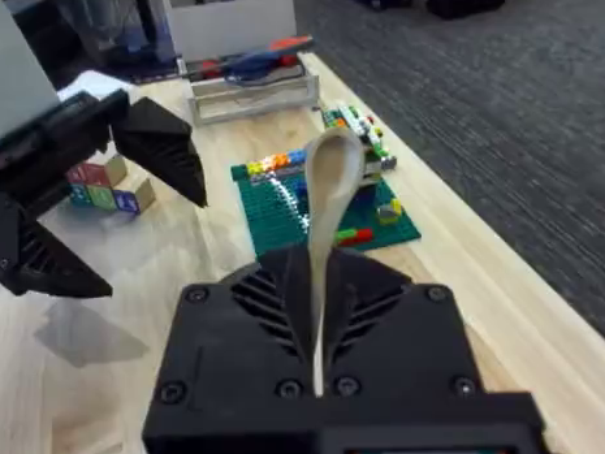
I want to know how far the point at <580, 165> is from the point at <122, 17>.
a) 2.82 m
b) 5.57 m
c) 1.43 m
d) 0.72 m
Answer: a
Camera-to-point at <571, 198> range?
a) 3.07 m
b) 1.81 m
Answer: b
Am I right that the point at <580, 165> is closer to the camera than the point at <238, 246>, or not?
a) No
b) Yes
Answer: a
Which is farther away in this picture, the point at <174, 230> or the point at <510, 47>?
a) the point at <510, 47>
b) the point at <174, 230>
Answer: a
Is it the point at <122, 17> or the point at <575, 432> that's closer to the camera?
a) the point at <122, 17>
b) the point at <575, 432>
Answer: b
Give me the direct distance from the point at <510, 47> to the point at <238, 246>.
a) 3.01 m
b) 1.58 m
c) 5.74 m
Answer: a
